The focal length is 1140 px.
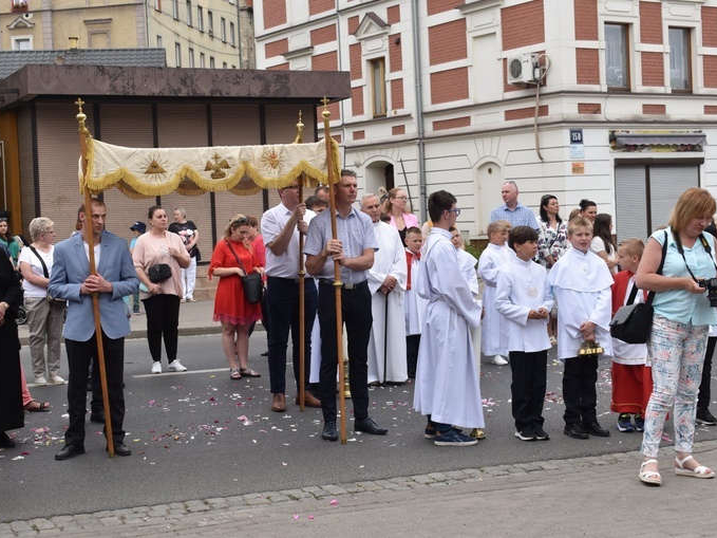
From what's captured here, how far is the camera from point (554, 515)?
6.61 m

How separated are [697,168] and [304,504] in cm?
2791

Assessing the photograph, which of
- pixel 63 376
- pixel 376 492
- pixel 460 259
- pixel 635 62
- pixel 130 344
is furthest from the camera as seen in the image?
pixel 635 62

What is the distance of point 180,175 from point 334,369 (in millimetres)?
1954

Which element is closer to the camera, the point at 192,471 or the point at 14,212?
the point at 192,471

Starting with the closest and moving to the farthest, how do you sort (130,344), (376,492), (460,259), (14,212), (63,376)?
(376,492) → (460,259) → (63,376) → (130,344) → (14,212)

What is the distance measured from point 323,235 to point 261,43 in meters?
32.7

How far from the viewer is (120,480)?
785cm

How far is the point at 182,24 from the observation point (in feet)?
209

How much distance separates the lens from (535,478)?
300 inches

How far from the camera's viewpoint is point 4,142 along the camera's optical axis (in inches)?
960

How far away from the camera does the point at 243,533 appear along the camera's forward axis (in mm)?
6423

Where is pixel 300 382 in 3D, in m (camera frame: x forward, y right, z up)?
(10.40, -0.53, -1.03)

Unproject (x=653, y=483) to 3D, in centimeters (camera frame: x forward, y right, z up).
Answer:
(721, 186, -136)

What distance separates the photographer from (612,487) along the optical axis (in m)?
7.24

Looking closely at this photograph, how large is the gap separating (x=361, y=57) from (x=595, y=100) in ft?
29.4

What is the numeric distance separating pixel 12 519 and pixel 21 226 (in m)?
17.8

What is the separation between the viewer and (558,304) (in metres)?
9.04

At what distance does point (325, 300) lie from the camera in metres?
9.15

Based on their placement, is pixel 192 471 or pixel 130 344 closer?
pixel 192 471

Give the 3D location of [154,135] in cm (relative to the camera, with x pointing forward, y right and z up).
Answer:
(2378, -426, 278)

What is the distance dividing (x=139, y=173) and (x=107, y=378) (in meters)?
1.59

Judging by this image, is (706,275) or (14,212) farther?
(14,212)
